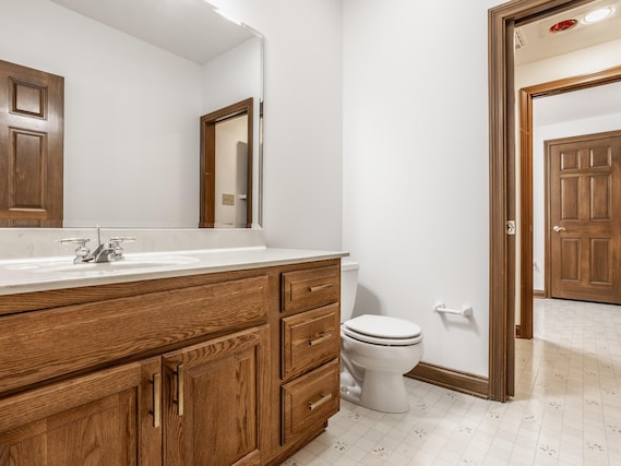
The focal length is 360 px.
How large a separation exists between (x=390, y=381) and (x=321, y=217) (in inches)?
40.3

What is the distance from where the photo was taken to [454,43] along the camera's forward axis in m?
1.94

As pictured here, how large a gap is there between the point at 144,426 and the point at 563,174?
5.06 meters

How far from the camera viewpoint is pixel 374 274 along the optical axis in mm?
2283

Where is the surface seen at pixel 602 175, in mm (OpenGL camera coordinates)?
(3387, 669, -4103)

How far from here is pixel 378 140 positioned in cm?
225

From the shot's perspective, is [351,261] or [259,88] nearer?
[259,88]

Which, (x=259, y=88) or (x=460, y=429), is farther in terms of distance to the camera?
(x=259, y=88)

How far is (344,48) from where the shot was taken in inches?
95.2

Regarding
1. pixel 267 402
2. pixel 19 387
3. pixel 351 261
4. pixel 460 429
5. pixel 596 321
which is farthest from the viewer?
pixel 596 321

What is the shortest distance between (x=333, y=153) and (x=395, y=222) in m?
0.62

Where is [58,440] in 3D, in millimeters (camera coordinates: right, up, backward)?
(-521, -429, -746)

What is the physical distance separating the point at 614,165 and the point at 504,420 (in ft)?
12.8

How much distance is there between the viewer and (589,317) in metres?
3.49

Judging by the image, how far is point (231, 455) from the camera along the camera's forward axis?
108 centimetres

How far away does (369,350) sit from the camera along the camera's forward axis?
1.65m

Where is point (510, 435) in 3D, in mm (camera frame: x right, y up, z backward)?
(841, -854, -1495)

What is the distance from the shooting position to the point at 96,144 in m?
1.34

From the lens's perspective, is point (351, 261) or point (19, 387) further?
point (351, 261)

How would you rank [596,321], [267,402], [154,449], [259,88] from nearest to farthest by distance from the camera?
1. [154,449]
2. [267,402]
3. [259,88]
4. [596,321]

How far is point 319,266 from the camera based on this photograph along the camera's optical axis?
4.62ft

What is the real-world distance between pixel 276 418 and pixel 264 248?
870mm

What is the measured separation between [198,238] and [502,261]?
58.3 inches
